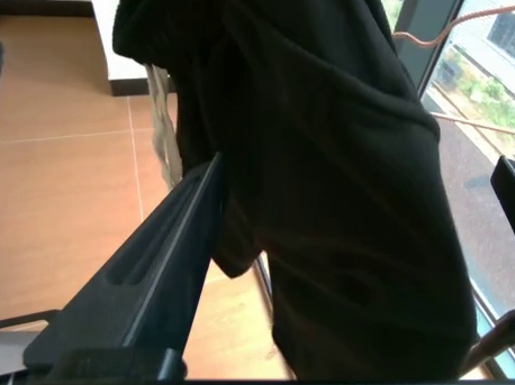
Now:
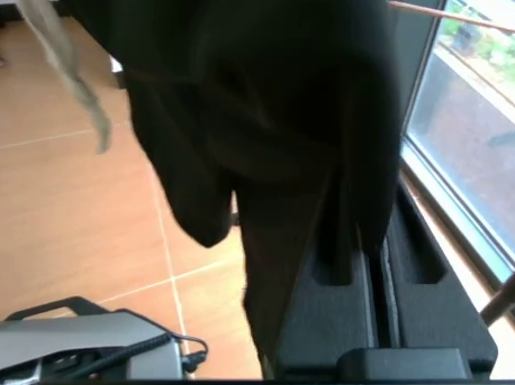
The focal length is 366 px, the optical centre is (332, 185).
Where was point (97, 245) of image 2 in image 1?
[78, 254]
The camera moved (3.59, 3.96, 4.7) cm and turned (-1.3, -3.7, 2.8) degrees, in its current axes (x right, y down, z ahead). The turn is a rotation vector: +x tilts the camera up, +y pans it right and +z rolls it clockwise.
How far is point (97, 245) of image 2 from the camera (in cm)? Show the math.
Match in image 1: (78, 254)
Lens distortion: small
Corrected for the turn = (78, 254) rotated by (1.3, 3.7, -2.8) degrees = (116, 254)
Shift in x = 116 − 97 = 19 px
Pixels from centre = 116 − 332 = -216 px
Depth = (focal length × move right − pixels from centre × move ahead) / shift = (366 × 3.59 − (-216) × 4.7) / 19 = (1313.94 − (-1015.2)) / 19 = 2329.14 / 19 = 122.6 cm
